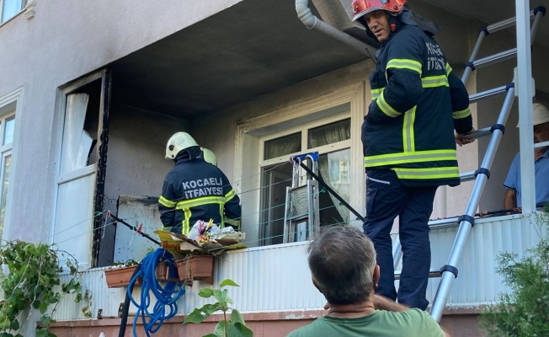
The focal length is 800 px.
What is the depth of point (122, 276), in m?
7.08
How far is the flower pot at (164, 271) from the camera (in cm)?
656.6
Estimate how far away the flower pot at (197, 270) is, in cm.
627.7
